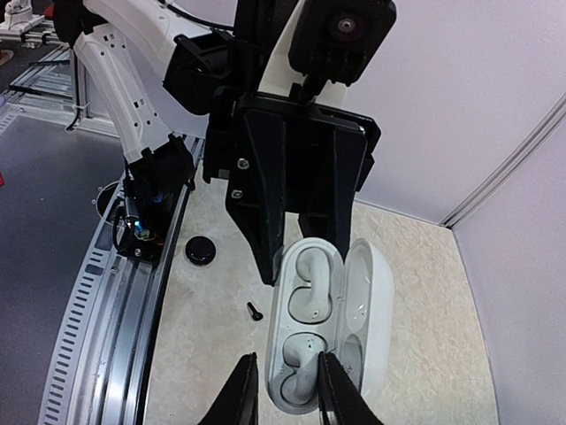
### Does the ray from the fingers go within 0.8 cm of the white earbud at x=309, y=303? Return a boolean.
false

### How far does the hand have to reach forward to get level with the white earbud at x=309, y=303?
1.5 cm

